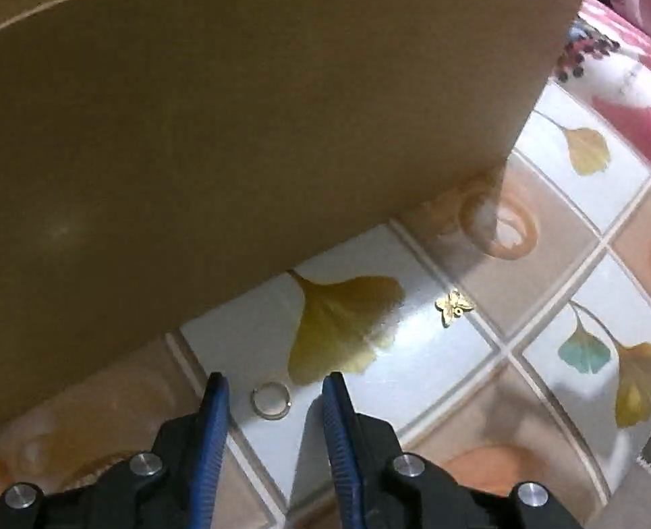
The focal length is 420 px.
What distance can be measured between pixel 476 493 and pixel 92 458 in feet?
0.368

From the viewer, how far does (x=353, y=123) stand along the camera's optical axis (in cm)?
10.3

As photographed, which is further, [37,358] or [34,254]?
[37,358]

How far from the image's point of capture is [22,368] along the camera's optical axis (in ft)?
0.305

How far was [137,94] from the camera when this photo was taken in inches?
2.30

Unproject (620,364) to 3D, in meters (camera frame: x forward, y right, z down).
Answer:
(0.147, 0.133, 0.041)

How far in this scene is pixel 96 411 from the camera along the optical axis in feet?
0.377

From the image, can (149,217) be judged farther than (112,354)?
No

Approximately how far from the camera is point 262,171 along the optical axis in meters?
0.097

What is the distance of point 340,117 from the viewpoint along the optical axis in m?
0.097

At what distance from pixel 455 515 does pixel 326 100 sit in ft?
0.293

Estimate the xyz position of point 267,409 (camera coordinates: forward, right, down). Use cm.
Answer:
(12.4, -1.8, 4.6)

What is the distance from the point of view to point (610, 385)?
0.461ft

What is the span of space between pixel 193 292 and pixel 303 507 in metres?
0.074

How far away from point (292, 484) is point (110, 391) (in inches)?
2.64

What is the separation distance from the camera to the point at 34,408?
0.363ft
